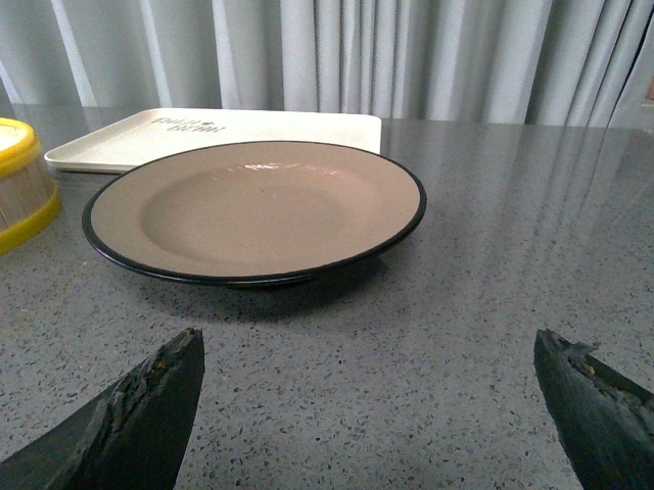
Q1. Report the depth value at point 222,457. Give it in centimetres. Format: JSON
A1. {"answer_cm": 16}

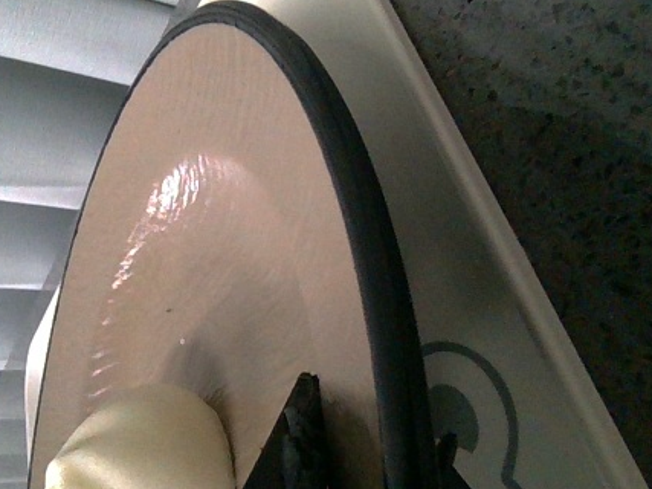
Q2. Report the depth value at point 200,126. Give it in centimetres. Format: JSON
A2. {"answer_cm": 16}

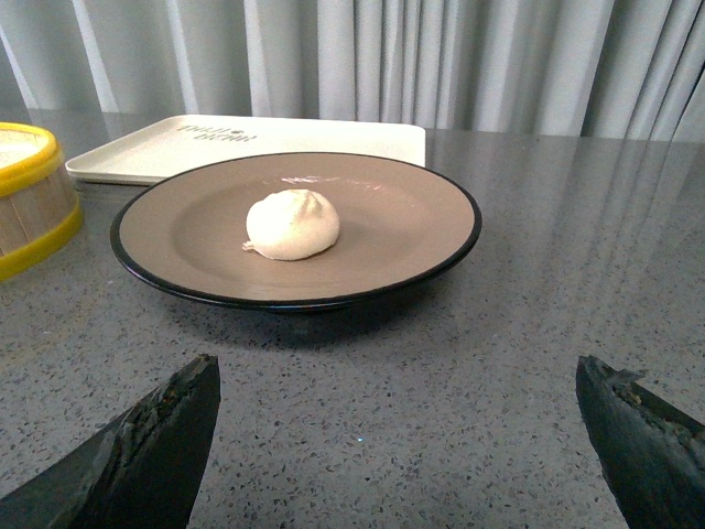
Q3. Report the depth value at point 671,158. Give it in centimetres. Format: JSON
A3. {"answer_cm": 58}

